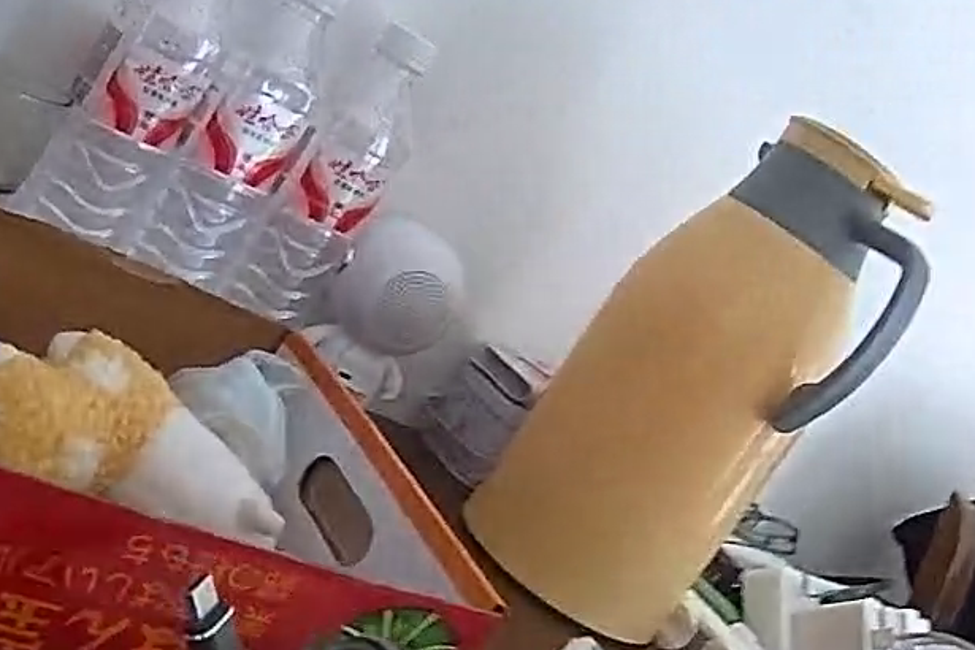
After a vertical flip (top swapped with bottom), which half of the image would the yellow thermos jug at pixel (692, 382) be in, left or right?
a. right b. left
a
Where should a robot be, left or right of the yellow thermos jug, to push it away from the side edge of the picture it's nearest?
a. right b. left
a
